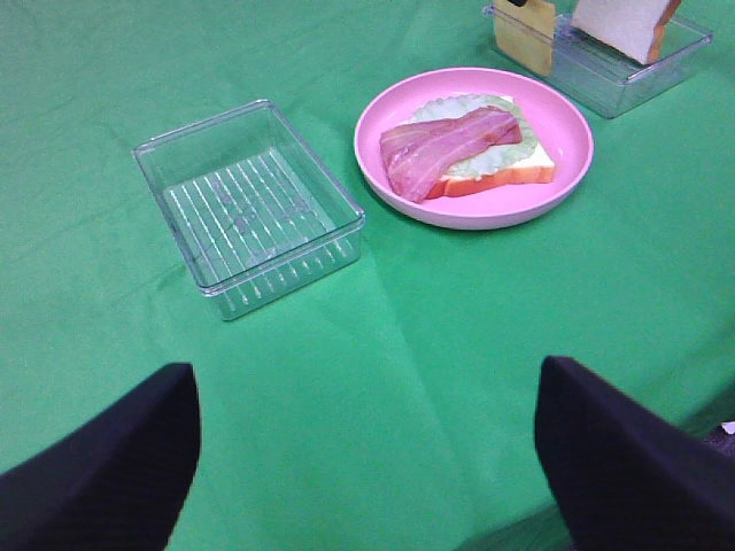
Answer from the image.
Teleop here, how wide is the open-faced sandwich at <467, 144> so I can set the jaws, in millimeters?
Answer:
139
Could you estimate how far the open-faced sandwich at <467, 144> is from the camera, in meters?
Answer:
0.50
